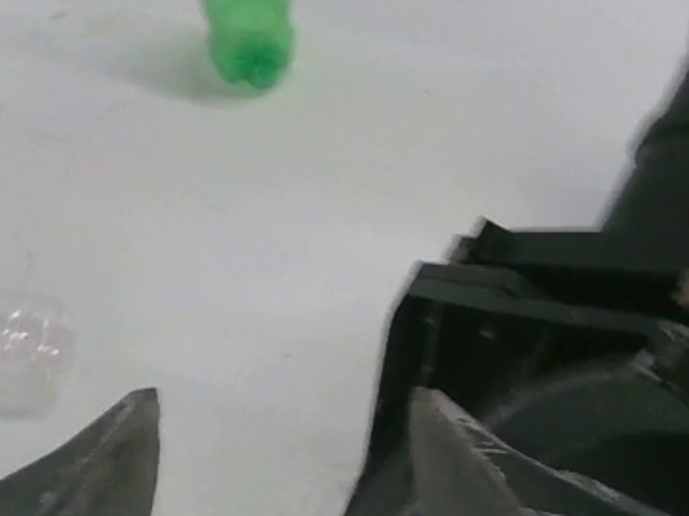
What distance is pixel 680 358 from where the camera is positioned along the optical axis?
0.122 meters

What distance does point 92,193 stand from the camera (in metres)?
0.504

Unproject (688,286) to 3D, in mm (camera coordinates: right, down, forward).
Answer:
(59, 5, 132)

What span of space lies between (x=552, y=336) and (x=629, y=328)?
0.019m

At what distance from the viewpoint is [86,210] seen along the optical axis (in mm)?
498

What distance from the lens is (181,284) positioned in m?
0.475

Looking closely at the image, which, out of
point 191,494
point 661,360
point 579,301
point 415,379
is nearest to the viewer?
point 661,360

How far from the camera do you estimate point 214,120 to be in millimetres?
532

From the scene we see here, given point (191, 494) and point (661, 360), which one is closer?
point (661, 360)

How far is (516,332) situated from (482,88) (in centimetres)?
41.8

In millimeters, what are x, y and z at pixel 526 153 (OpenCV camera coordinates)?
(124, -71, 527)

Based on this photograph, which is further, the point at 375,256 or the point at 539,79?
the point at 539,79

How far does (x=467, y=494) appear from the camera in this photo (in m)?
0.115

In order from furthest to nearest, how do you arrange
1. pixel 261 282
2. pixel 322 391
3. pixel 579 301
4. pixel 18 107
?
pixel 18 107
pixel 261 282
pixel 322 391
pixel 579 301

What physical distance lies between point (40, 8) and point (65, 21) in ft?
0.084

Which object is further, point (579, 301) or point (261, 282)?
point (261, 282)

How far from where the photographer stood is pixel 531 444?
153mm

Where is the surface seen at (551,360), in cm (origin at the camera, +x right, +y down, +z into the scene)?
(4.0, 2.0, 14.8)

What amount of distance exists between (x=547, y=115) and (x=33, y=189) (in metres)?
0.362

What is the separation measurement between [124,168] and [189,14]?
0.142 meters

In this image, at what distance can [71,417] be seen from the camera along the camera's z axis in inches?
17.11

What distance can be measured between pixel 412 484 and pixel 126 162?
39.2 centimetres

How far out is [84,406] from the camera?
0.438 meters
